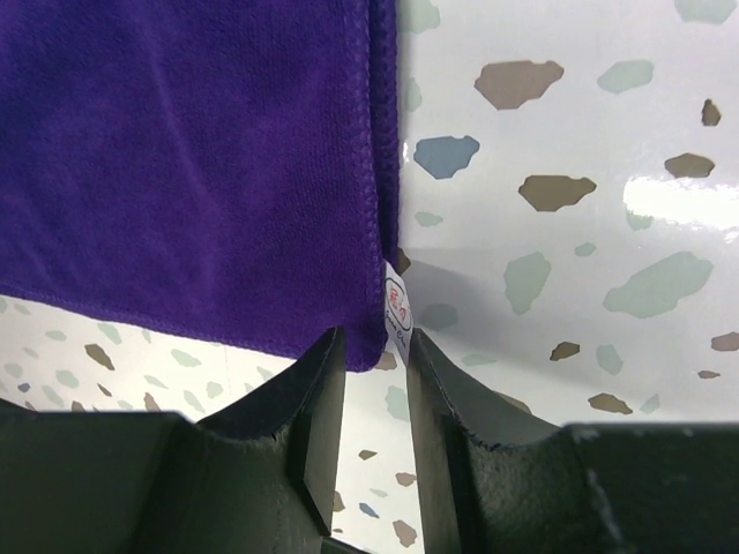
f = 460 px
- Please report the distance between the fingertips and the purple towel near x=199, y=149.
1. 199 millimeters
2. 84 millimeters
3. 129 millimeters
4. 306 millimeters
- 2
